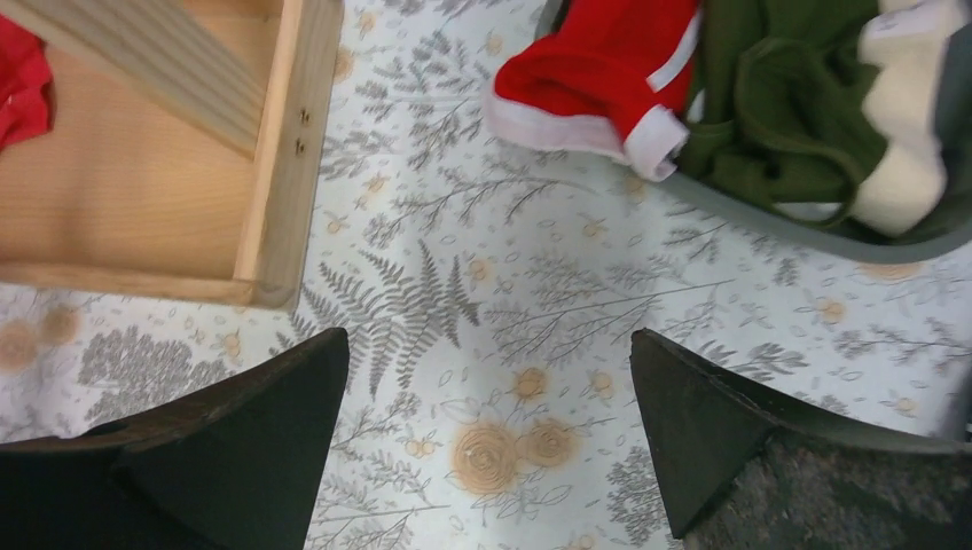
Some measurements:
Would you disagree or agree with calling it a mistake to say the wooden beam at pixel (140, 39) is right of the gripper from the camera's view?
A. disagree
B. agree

B.

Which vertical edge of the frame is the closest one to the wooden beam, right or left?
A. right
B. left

B.

